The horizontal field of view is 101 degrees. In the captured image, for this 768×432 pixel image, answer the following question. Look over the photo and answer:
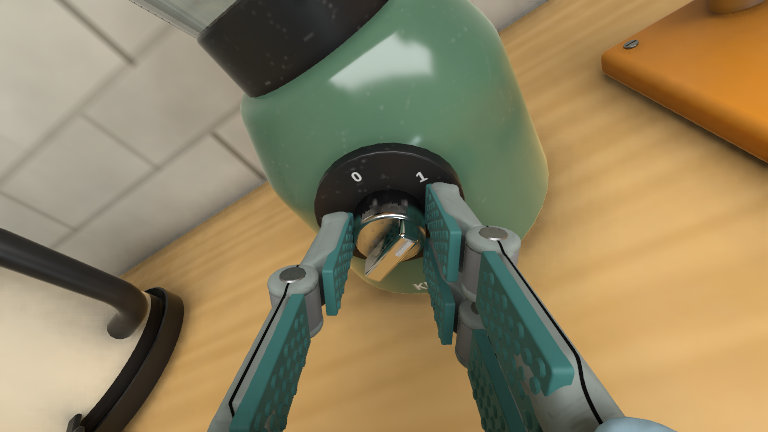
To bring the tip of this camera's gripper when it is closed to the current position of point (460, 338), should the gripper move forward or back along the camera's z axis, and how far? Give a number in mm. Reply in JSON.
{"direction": "back", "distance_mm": 28}

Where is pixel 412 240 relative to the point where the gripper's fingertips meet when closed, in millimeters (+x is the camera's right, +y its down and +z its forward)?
(9, -4, -5)

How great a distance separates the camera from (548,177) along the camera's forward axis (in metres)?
0.221

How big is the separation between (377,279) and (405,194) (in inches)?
1.56

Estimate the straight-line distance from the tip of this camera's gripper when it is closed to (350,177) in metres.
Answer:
0.035

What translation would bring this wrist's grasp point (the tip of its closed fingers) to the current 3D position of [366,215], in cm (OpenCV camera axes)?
(-1.0, -1.4, 0.5)

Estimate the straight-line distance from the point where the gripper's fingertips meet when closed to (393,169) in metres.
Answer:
0.033

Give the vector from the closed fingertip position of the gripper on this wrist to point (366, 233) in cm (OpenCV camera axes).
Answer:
(-1.0, -0.6, 0.8)

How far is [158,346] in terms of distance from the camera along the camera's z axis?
0.323 m

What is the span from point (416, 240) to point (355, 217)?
32 mm

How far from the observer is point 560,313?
16.7 cm

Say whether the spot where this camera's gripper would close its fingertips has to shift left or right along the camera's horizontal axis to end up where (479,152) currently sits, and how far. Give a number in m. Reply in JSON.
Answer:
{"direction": "right", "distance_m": 0.042}

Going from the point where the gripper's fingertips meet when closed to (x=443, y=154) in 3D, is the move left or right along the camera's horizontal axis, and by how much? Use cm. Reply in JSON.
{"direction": "right", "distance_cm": 2.4}

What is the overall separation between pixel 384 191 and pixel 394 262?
1.23 inches

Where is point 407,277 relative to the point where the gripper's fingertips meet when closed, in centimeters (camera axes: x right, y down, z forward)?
(1.2, 2.3, 6.2)

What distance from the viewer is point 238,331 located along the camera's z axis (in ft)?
0.982

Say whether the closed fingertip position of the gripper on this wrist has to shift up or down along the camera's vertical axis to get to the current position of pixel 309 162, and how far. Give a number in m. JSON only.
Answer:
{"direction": "up", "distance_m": 0.038}

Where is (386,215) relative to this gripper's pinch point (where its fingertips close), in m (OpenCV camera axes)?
(-0.001, -0.014, 0.001)

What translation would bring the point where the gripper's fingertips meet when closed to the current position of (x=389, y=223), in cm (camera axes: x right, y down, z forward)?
(0.0, -1.0, 0.4)

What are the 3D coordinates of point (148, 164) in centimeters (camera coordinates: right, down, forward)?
(-32.4, -7.1, 44.1)
